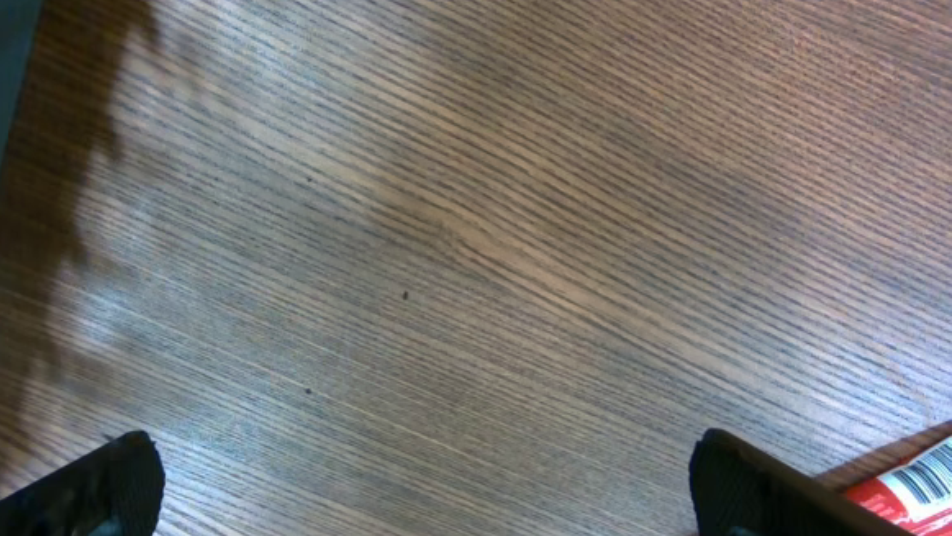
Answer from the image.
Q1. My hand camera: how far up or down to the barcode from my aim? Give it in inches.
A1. 2.0 inches down

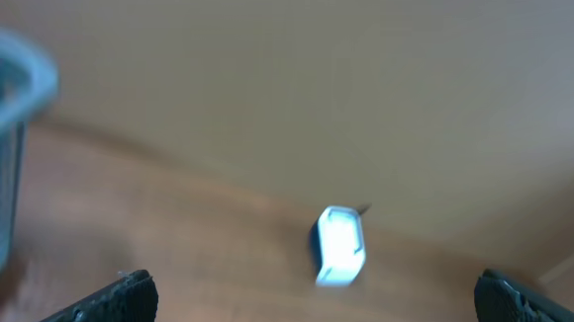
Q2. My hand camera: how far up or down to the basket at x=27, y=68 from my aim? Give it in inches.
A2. 1.2 inches up

